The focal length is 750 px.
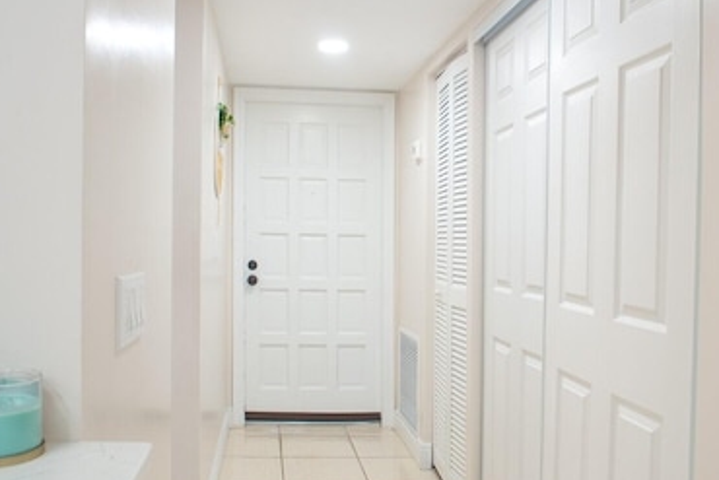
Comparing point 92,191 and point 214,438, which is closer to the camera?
point 92,191

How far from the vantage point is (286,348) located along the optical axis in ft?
17.1

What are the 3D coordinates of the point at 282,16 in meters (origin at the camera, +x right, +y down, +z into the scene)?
(-0.34, -1.01, 3.49)

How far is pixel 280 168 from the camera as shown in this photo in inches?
205

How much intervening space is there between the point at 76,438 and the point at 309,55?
335 cm

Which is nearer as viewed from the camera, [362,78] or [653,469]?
[653,469]

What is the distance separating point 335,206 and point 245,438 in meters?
1.64

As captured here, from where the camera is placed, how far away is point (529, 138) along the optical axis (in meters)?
2.61

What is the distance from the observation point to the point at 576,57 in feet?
6.99

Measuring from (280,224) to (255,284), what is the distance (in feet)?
1.46

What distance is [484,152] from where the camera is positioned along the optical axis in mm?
3202

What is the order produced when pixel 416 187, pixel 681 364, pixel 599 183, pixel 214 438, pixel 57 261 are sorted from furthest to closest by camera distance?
1. pixel 416 187
2. pixel 214 438
3. pixel 599 183
4. pixel 681 364
5. pixel 57 261

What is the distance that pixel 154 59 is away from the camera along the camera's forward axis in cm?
177

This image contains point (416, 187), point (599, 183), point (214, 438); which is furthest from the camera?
point (416, 187)

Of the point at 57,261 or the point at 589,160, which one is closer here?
the point at 57,261

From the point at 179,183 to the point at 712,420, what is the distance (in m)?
2.07

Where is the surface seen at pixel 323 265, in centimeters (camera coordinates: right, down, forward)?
(-24, 18, 522)

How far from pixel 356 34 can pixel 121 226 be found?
2.54 meters

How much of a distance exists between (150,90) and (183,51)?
1.26 meters

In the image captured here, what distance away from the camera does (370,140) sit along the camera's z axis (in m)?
5.24

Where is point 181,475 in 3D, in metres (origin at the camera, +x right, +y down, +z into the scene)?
(-0.66, 0.88, 2.86)

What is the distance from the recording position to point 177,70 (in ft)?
9.46

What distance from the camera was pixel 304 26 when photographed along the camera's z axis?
11.9 ft
